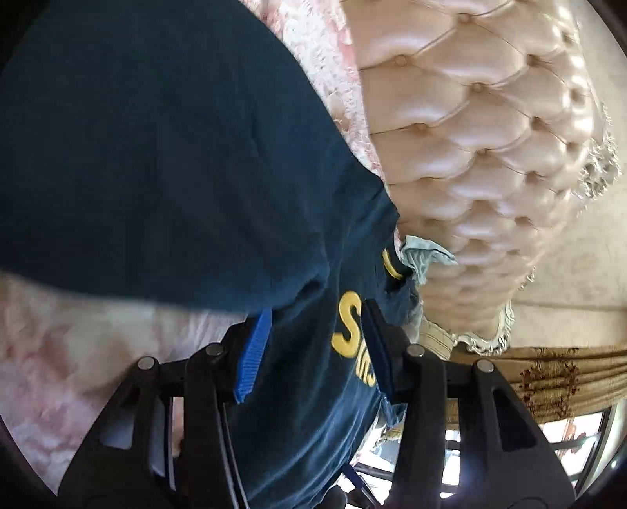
(1) Check if the surface at <345, 53> is closer to camera than the surface at <133, 266>.
Solution: No.
(2) Quick one: how much further out is the surface at <450, 152> than the sweatshirt near <157, 157> in m?
Solution: 0.331
(3) Give me the difference in range between the surface at <495, 307> and the surface at <114, 267>, the first being farther. (in m)
Solution: 0.699
